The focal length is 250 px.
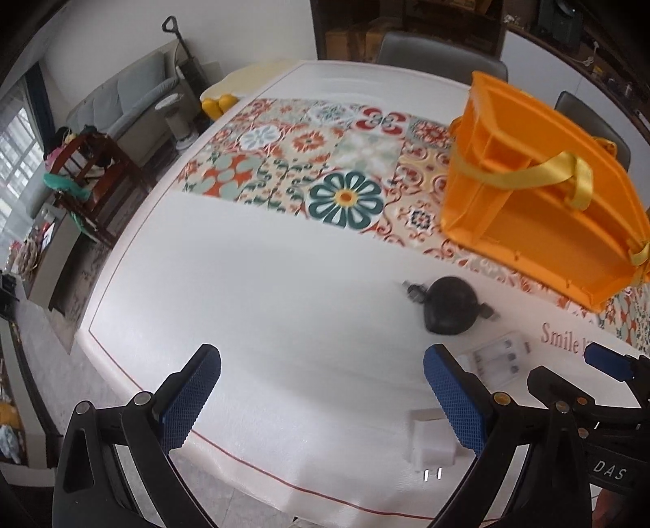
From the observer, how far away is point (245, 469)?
0.574 ft

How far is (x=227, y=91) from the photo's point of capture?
1018mm

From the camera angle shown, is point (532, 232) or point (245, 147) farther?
point (245, 147)

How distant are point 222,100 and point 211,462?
1.40 metres

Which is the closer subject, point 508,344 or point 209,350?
point 209,350

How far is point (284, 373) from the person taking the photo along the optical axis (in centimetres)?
21.4

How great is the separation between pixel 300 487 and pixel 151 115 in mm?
2079

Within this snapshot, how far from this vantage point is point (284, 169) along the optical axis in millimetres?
321

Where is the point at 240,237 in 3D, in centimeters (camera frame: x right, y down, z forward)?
(-9.5, -4.5, 27.9)

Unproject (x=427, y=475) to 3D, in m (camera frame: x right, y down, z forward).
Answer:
(0.096, 0.182, 0.158)

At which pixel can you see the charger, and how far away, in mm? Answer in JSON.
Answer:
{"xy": [431, 445], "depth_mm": 155}

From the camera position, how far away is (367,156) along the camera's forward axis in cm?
31.9

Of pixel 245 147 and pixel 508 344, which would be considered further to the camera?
pixel 245 147

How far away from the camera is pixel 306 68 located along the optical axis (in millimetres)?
511

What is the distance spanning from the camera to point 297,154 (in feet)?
1.09

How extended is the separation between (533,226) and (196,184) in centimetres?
44.0

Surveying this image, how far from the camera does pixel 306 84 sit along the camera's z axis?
453 millimetres

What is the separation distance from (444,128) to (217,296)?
0.44 m

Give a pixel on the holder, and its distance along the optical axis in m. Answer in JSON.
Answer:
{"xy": [494, 358], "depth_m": 0.189}
